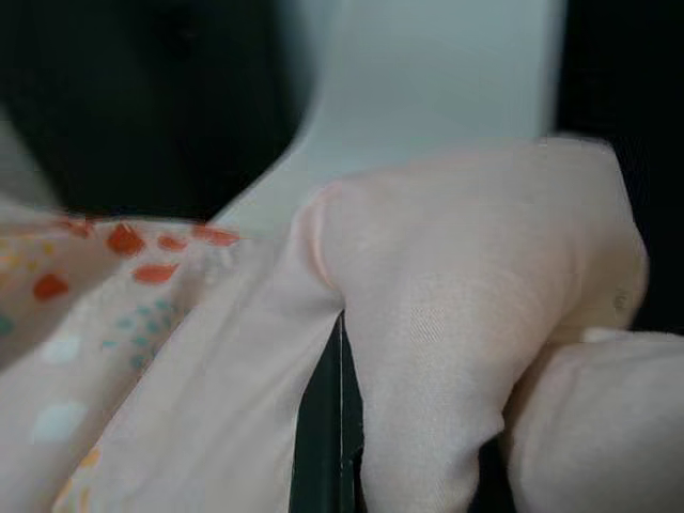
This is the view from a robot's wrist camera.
**Question:** Could you estimate how far the point at [495, 399] is from the camera? A rough figure will do.
**Answer:** About 6 cm from the camera.

**Question:** The point at [319, 200] vs the point at [531, 336]: is the first one farther from the camera? Reply YES or NO.
**Answer:** YES

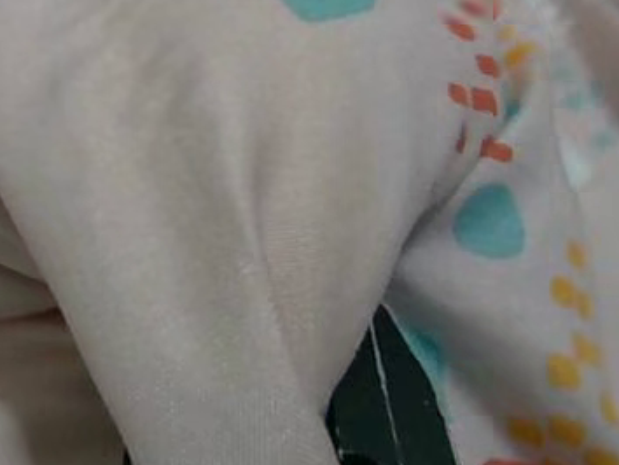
**Question:** Could you estimate how far the point at [471, 312] is from the camera? A rough figure will do.
**Answer:** About 10 cm from the camera.

**Question:** The point at [231, 326] vs the point at [427, 334]: is the first one farther from the camera? Reply YES or NO.
**Answer:** NO

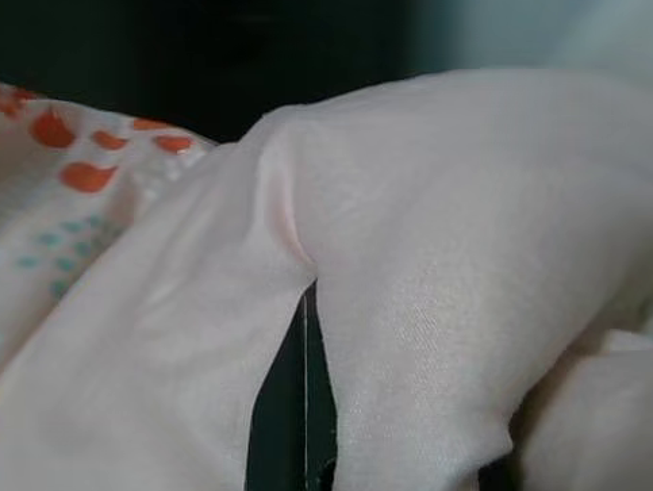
**Question:** Could you estimate how far the point at [452, 298] is from the camera? A rough figure will do.
**Answer:** About 7 cm from the camera.

**Question:** The point at [283, 152] vs the point at [582, 434]: is the first one farther from the camera? Reply YES or NO.
**Answer:** YES

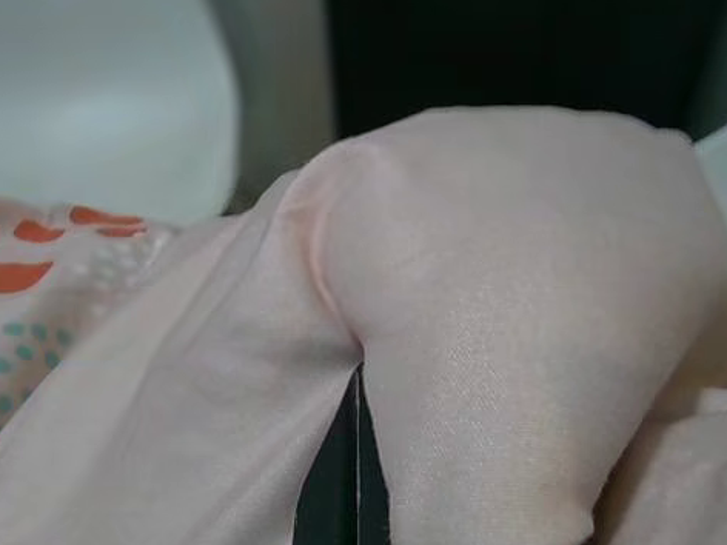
**Question:** Could you estimate how far the point at [633, 518] is from the camera? A rough figure will do.
**Answer:** About 7 cm from the camera.

**Question:** The point at [589, 234] vs the point at [262, 288]: is the first one farther from the camera? Reply YES or NO.
**Answer:** NO

